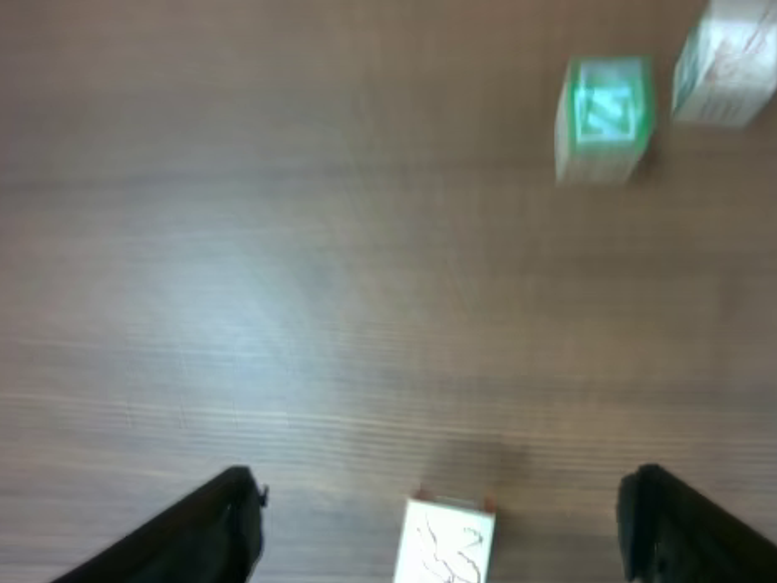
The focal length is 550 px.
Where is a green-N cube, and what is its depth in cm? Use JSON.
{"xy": [605, 123], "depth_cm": 20.6}
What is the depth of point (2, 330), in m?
0.238
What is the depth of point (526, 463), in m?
0.213
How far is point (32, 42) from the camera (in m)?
0.264
